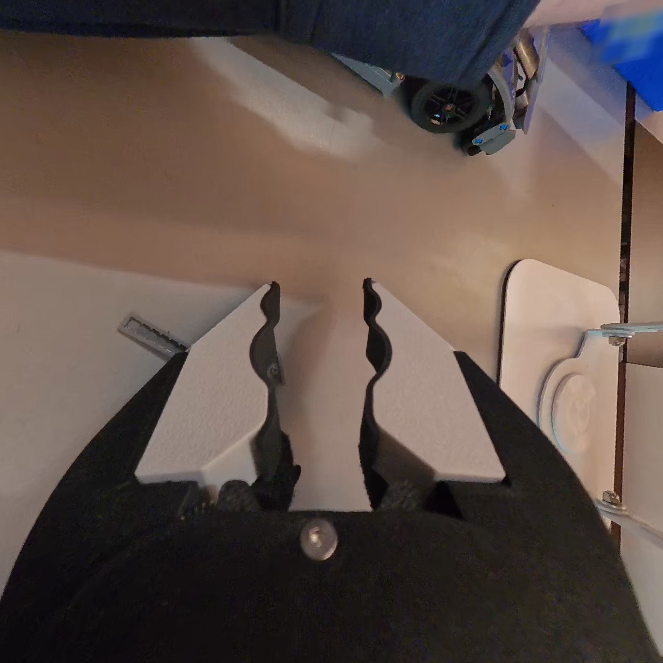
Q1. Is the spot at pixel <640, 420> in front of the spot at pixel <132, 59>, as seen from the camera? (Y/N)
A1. N.

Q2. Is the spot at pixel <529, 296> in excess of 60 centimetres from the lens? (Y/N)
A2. N.

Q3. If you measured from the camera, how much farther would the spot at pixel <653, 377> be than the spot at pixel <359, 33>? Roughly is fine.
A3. 29 centimetres.

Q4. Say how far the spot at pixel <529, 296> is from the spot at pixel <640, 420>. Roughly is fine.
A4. 23 centimetres.

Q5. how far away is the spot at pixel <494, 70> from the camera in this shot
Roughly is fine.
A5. 15 centimetres.

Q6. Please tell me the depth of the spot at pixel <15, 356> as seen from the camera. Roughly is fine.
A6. 11 centimetres.

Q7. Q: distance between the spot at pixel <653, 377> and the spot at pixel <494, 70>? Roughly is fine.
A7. 38 centimetres.

